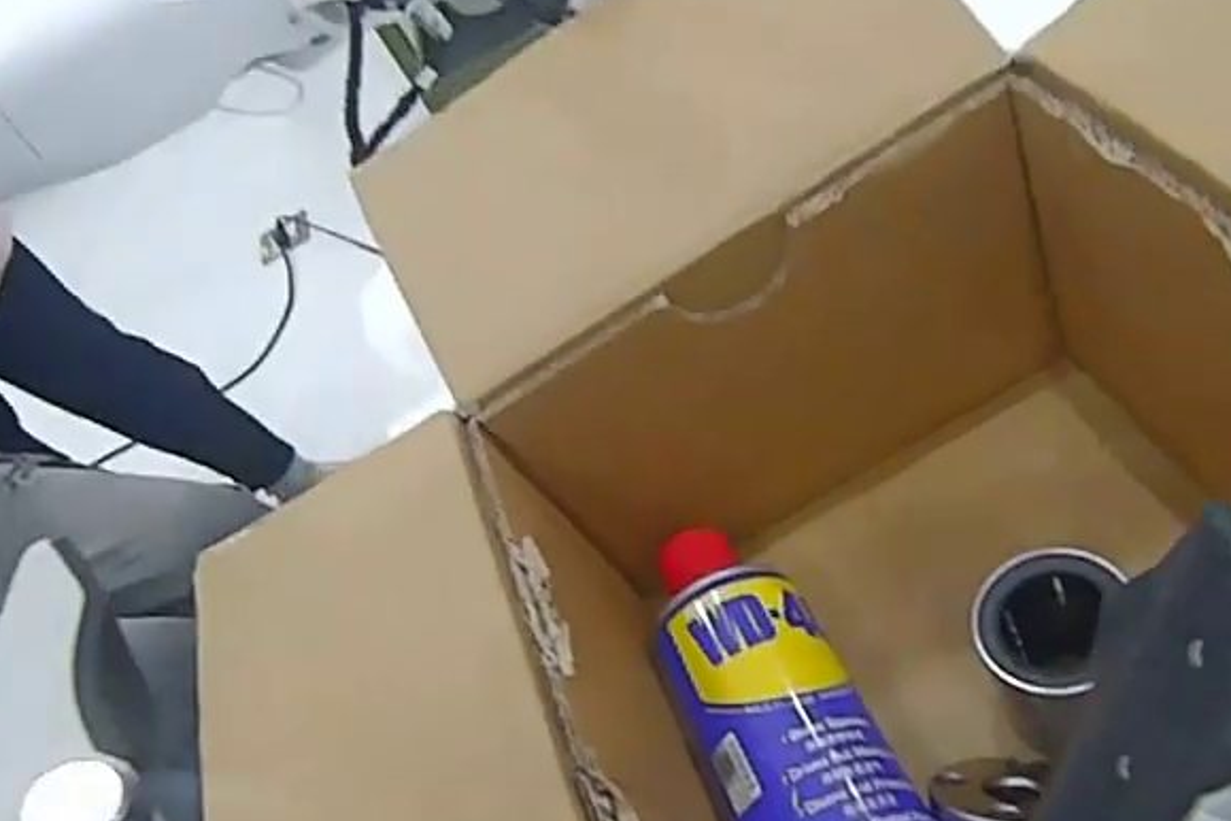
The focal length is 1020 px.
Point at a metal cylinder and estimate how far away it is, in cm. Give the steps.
Location: (1042, 607)
Edges: (1016, 713), (1061, 549)
Span in pixels = √((1061 - 1016)² + (713 - 549)²) = 170 px
Physical span ≈ 5.6 cm
Depth = focal length · physical span / span in pixels = 1020 · 5.6 / 170 = 33.6 cm
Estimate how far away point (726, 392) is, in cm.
40.2
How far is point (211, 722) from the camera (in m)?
0.346
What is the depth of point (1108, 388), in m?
0.428
